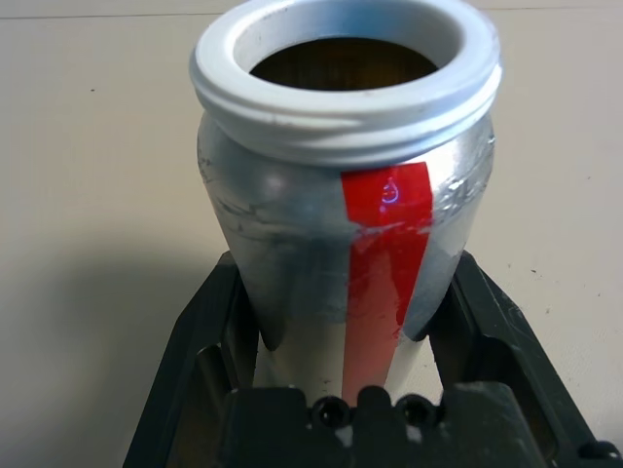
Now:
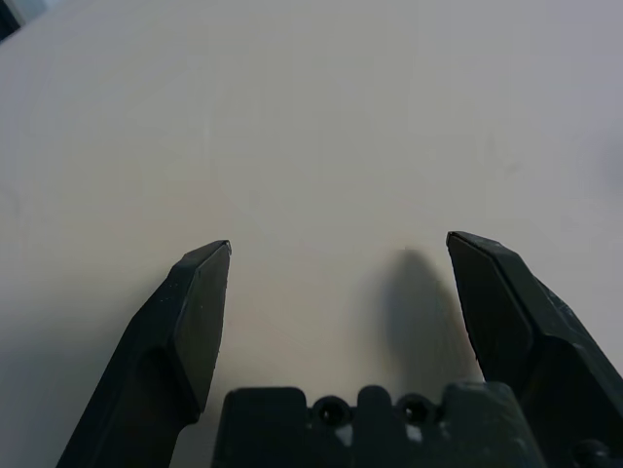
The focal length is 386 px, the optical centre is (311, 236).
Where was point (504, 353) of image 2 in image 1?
on the gripper
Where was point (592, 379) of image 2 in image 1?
on the gripper
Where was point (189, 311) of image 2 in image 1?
on the gripper
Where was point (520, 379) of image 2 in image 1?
on the gripper
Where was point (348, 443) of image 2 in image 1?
on the gripper
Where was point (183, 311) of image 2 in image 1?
on the gripper
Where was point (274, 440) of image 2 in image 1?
on the gripper
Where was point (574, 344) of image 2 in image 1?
on the gripper
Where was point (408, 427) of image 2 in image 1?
on the gripper
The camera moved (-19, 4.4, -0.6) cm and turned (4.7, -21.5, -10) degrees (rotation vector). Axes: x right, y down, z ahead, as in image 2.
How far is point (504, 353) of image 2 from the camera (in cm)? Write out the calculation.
Match in image 1: it moves with the camera, so can't triangulate
Estimated depth ≈ 8.7 cm
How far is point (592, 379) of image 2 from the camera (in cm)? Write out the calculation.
Match in image 1: it moves with the camera, so can't triangulate
Estimated depth ≈ 6.6 cm
